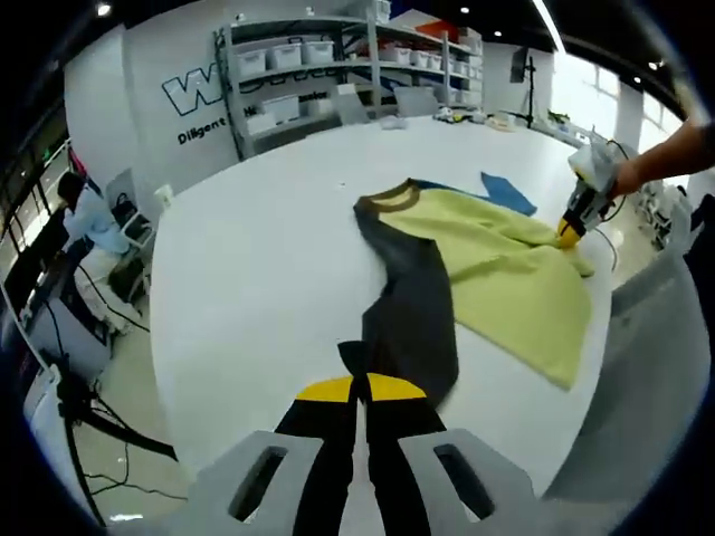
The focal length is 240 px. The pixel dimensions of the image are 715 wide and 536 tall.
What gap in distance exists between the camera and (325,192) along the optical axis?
1.649 ft

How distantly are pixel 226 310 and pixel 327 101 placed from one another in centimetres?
237.9

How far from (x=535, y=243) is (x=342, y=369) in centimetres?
33.9

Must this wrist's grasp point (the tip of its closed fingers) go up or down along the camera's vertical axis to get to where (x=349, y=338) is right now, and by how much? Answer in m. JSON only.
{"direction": "down", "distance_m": 0.026}

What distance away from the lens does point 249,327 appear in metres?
0.265

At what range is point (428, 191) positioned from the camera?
44.8 cm

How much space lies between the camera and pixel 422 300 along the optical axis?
25.3cm

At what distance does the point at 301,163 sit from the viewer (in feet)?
2.246

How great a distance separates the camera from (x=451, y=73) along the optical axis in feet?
8.494

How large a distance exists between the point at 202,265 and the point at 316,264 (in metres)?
0.226

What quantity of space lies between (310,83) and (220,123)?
1.142 metres

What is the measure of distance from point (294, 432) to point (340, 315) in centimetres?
21.2

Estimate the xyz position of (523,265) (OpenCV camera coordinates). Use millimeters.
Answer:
(240, -4, 295)

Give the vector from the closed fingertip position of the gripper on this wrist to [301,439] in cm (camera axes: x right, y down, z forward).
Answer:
(-1.6, 0.1, -6.8)

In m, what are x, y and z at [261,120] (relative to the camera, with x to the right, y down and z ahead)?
(-0.859, -1.264, 1.613)

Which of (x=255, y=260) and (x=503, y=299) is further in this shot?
(x=255, y=260)

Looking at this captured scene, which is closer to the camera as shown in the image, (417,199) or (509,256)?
(509,256)

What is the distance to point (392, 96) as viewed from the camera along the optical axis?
8.959 feet

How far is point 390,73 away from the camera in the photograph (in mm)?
2602

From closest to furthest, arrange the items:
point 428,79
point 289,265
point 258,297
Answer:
point 258,297
point 289,265
point 428,79

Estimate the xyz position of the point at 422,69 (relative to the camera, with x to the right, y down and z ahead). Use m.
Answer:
(0.802, -2.627, 2.257)

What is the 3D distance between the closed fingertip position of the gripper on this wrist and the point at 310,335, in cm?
14.3

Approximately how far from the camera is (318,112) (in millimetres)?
1974

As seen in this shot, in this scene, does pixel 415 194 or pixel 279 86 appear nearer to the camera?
pixel 415 194

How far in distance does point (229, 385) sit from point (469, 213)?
43.7 cm

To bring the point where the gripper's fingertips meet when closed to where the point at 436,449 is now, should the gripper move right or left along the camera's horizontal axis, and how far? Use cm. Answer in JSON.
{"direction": "right", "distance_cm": 2.4}

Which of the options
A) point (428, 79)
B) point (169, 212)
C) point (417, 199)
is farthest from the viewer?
point (428, 79)
